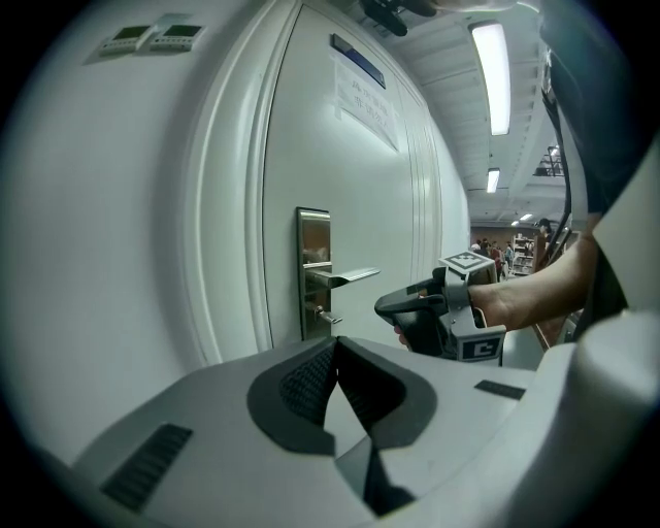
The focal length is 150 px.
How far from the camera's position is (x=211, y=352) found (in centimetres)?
16.2

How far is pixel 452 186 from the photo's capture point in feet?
4.157

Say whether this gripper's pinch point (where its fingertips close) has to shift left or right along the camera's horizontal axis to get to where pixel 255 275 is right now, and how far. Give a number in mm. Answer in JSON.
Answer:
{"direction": "left", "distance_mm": 124}

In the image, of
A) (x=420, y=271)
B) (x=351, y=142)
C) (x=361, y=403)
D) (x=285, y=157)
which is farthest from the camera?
(x=420, y=271)

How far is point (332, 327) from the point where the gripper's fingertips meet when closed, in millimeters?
252

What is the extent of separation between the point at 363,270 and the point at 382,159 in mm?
366

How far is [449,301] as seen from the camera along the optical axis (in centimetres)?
16.3

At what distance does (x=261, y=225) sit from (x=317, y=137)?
219mm

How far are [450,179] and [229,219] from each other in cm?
180.6

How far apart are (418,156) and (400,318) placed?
78.8 centimetres

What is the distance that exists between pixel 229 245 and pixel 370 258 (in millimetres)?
335

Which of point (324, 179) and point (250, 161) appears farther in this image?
point (324, 179)

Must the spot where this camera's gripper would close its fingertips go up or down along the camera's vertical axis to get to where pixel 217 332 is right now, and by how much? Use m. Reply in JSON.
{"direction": "down", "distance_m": 0.041}

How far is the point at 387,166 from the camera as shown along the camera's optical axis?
440mm

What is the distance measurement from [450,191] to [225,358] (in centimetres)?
180.0

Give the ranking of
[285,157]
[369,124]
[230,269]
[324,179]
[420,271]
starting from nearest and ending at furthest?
[230,269] < [285,157] < [324,179] < [369,124] < [420,271]

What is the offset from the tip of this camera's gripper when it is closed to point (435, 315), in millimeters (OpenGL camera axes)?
(137, -20, -78)

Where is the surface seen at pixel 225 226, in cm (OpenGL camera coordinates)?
(-13.8, 4.7, -17.7)

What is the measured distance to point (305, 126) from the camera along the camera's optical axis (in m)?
0.248

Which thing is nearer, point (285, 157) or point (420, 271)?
point (285, 157)

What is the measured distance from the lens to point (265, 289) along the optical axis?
9.41 inches

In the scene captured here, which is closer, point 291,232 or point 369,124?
point 291,232

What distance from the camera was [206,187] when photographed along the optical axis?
14.9cm

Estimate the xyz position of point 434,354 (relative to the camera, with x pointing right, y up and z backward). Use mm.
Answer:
(139, -125, -171)

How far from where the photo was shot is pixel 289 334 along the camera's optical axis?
0.890 ft

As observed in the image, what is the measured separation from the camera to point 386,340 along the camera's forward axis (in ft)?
1.750

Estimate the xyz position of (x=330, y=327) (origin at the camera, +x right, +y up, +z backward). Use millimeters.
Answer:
(-3, -143, -325)
